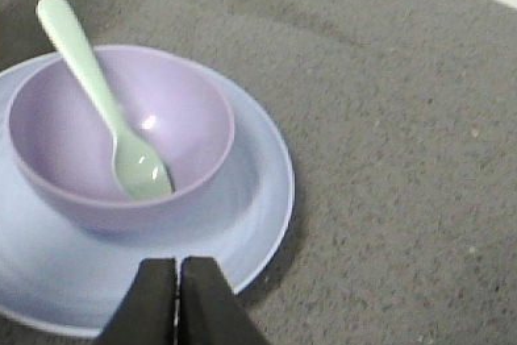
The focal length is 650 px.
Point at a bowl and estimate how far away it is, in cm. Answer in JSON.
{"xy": [174, 104], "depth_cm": 43.3}
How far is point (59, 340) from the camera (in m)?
0.338
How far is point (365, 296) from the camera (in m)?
0.370
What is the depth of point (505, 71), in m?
0.533
